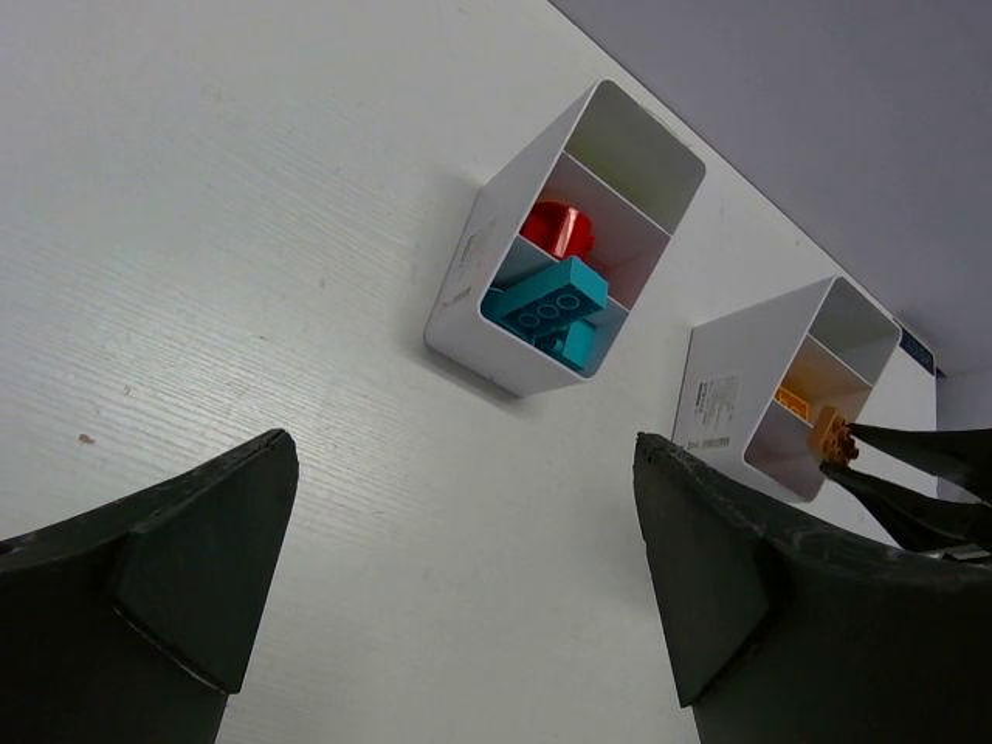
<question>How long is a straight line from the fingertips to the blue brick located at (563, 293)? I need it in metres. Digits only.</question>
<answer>0.213</answer>
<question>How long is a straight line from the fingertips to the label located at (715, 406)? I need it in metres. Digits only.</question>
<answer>0.389</answer>
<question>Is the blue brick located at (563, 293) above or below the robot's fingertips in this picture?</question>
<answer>above</answer>
